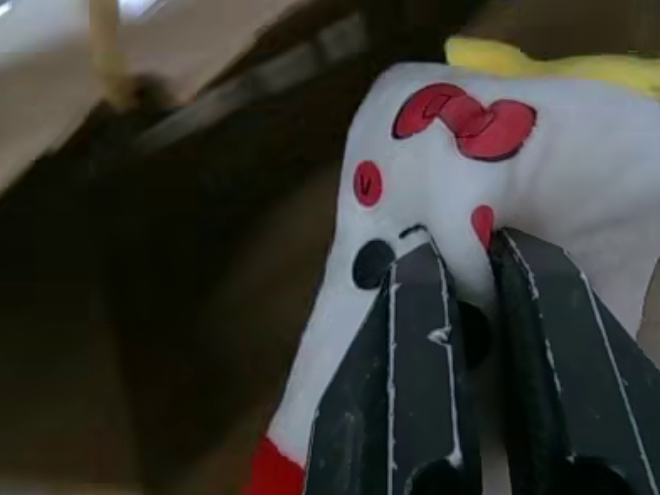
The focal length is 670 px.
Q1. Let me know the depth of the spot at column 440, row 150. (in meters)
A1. 0.100 m

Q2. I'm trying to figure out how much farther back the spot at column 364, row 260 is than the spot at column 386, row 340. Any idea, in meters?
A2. 0.043 m

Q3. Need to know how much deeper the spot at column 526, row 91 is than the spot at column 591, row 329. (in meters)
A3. 0.032 m

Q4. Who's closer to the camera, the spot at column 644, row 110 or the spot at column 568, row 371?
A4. The spot at column 568, row 371

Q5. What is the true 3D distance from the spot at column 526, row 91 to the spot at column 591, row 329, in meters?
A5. 0.046 m

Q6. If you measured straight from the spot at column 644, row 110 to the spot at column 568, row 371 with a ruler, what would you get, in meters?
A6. 0.055 m

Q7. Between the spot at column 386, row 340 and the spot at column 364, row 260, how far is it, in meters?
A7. 0.044 m

